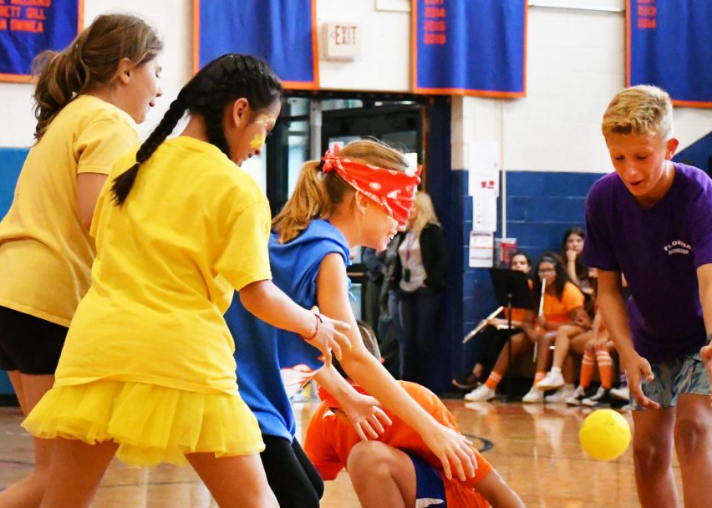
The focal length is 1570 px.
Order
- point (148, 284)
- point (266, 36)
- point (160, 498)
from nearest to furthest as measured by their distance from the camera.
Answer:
point (148, 284)
point (160, 498)
point (266, 36)

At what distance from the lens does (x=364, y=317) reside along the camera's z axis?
15.5 meters

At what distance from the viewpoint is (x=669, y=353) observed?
14.3 ft

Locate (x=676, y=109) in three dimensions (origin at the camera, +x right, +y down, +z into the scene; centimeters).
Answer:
(306, -138, 1487)

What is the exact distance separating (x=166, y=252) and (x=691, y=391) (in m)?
1.74

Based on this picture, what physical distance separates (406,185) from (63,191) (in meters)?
0.86

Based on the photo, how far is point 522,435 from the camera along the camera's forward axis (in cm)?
1006

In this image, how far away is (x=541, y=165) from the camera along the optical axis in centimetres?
1465

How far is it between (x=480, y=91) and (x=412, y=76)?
0.66m

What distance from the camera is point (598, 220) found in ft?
14.6

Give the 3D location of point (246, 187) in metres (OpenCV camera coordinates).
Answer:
(-0.22, -0.13, 3.13)

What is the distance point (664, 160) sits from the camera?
426cm

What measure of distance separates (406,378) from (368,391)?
36.7 feet

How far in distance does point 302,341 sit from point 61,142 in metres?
0.78

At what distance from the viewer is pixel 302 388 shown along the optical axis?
407cm

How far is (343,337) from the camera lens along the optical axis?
315 centimetres

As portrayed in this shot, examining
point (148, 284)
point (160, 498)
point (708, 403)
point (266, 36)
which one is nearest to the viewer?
point (148, 284)

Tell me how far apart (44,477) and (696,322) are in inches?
73.4

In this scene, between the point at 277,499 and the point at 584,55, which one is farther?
the point at 584,55

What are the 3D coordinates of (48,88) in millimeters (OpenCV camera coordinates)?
(-730, -393, 3764)

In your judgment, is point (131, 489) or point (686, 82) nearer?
point (131, 489)

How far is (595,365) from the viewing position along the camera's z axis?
13372mm
